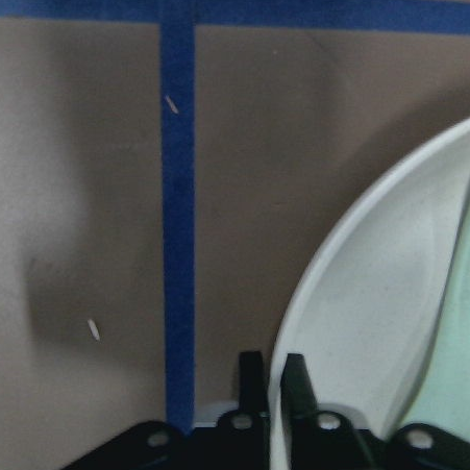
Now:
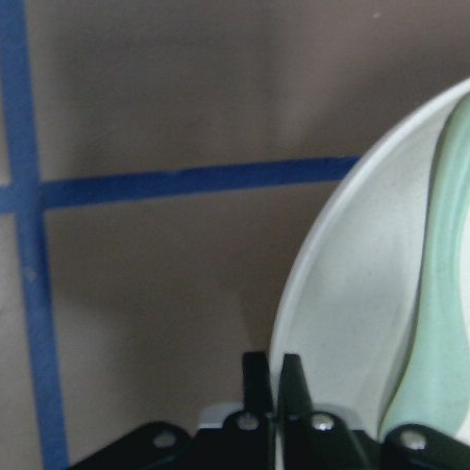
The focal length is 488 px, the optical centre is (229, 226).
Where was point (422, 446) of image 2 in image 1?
on the gripper
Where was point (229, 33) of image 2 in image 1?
out of view
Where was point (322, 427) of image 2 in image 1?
on the gripper
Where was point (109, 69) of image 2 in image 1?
out of view
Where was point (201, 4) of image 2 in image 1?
out of view
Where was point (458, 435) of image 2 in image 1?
out of view
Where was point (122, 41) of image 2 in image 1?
out of view
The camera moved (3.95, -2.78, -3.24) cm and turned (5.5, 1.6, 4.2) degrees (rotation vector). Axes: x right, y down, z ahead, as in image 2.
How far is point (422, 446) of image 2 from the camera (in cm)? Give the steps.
Same point in image 1: it moves with the camera, so can't triangulate
Depth by eye ≈ 10.3 cm
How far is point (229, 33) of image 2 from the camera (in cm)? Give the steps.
Same point in image 1: out of view, so can't triangulate
Depth by eye ≈ 18.1 cm
